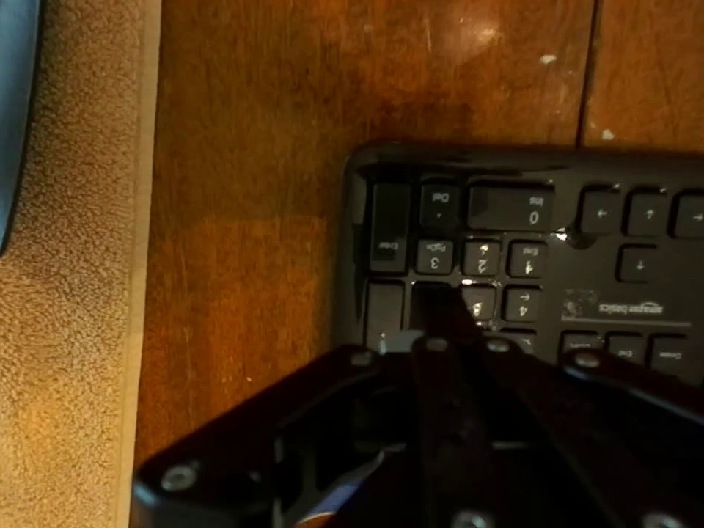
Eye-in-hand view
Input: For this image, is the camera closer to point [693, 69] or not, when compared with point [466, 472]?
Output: no
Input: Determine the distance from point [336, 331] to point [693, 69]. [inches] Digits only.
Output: 7.0
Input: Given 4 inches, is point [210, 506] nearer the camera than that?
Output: yes
